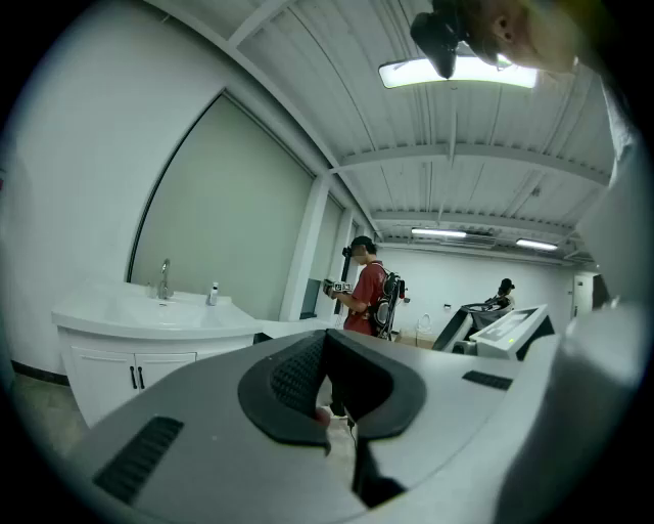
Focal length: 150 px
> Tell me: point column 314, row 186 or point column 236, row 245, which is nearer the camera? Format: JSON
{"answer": "point column 236, row 245"}
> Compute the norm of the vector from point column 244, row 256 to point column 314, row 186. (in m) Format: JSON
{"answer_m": 1.40}
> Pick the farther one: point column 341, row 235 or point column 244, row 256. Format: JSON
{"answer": "point column 341, row 235"}
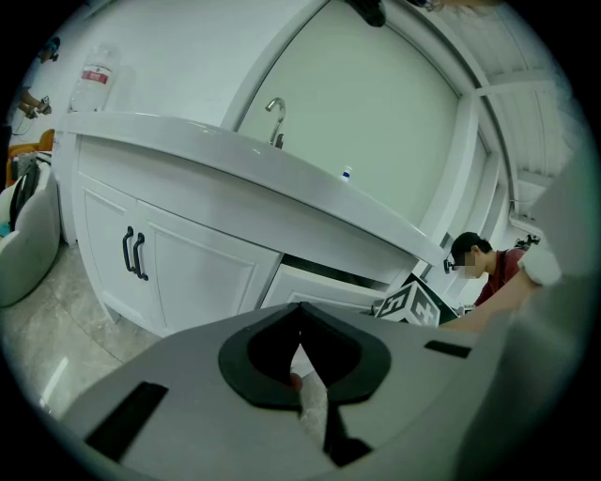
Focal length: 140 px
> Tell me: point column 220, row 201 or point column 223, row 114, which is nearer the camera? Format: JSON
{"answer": "point column 220, row 201"}
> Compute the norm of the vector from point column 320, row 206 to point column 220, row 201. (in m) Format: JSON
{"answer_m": 0.15}
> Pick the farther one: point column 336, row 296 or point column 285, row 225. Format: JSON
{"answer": "point column 336, row 296"}
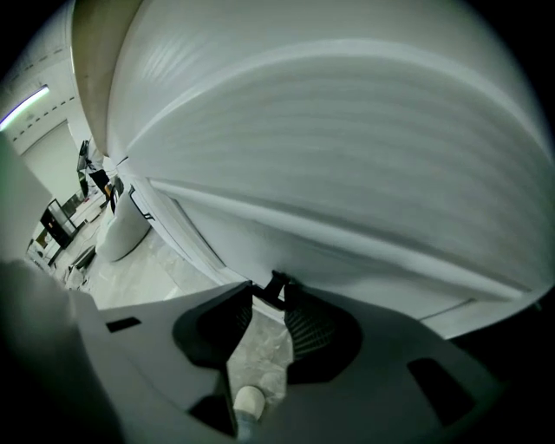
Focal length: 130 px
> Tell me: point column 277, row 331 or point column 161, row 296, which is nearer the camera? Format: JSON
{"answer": "point column 277, row 331"}
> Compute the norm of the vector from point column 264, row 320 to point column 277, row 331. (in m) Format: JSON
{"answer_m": 0.08}
